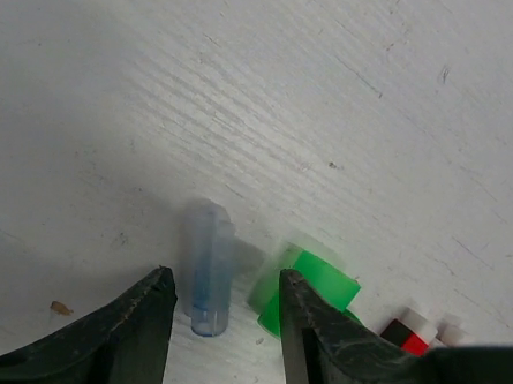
<question>distance camera the green cap located at (334, 286)
Give it in cm.</question>
<answer>16.0</answer>
<question>How far to the left or right of where the gripper is pointing is the green cap located at (334, 286), in cm?</question>
<answer>right 3.9</answer>
